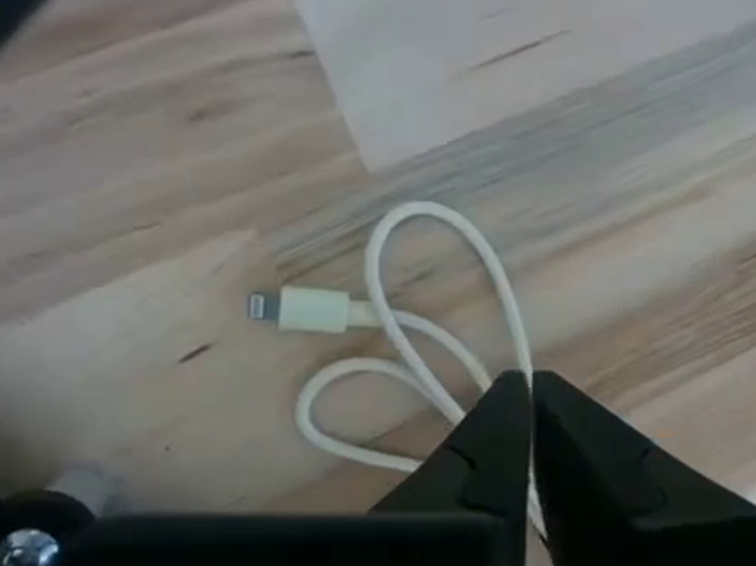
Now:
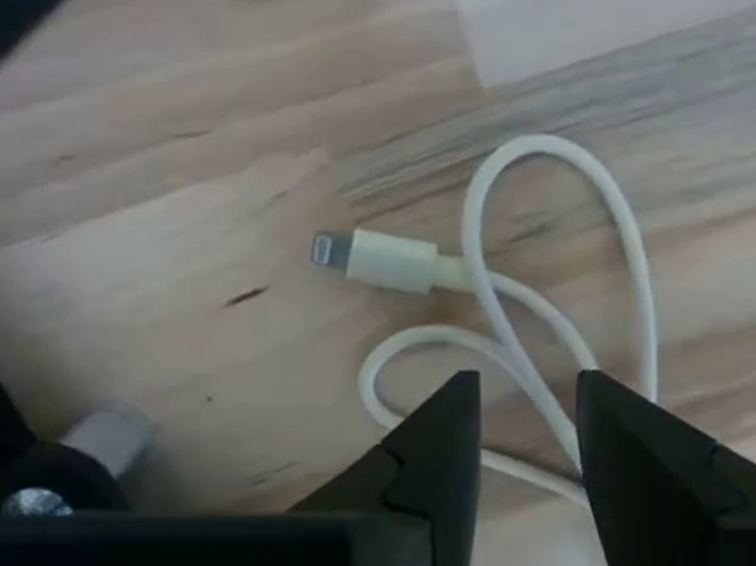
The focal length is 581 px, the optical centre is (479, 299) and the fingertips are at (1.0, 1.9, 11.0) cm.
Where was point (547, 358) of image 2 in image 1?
[448, 375]
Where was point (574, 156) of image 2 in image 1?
[445, 215]
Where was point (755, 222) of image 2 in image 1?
[588, 250]
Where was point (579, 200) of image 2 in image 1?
[453, 248]
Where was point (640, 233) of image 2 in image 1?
[503, 267]
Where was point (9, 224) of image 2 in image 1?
out of view
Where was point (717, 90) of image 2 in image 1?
[545, 156]
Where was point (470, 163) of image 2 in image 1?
[367, 227]
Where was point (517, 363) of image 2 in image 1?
[425, 382]
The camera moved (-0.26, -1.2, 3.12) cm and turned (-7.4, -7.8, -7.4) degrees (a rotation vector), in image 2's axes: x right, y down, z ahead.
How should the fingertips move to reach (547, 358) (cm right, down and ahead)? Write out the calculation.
Match in image 1: (448, 375)
Lens distortion: small
Without the rotation = (448, 375) rotated by (7.4, 7.8, 7.4) degrees = (522, 300)
Disparity in y = 300 - 358 = -58 px
Pixels from centre = 300 - 299 = 1 px
Depth = (focal length * move down - pixels from centre * move ahead) / disparity = (581 * (-1.2) - 1 * 3.12) / (-58) = (-697.2 - 3.12) / (-58) = -700.32 / (-58) = 12.1 cm
Right of the camera = (x - centre x) * depth / focal length = (547 - 479) * 12.1 / 581 = 1.4 cm
Down from the camera = (y - centre y) * depth / focal length = (358 - 299) * 12.1 / 581 = 1.2 cm
From the fingertips = (right, down, depth) - fingertips = (1.4, 1.2, 12.1) - (1.0, 1.9, 11.0) = (0.4, -0.7, 1.1) cm
Between the fingers? maybe
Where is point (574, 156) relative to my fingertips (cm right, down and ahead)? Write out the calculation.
Match in image 1: (445, 215)
Lens distortion: small
Without the rotation = (445, 215) rotated by (7.4, 7.8, 7.4) degrees = (541, 138)
Disparity in x = 541 - 574 = -33 px
Pixels from centre = 541 - 479 = 62 px
Depth = (focal length * move right - pixels from centre * move ahead) / disparity = (581 * (-0.26) - 62 * 3.12) / (-33) = (-151.06 - 193.44) / (-33) = -344.5 / (-33) = 10.4 cm
Right of the camera = (x - centre x) * depth / focal length = (574 - 479) * 10.4 / 581 = 1.7 cm
Down from the camera = (y - centre y) * depth / focal length = (156 - 299) * 10.4 / 581 = -2.6 cm
From the fingertips = (right, down, depth) - fingertips = (1.7, -2.6, 10.4) - (1.0, 1.9, 11.0) = (0.7, -4.5, -0.6) cm
Between the fingers? no
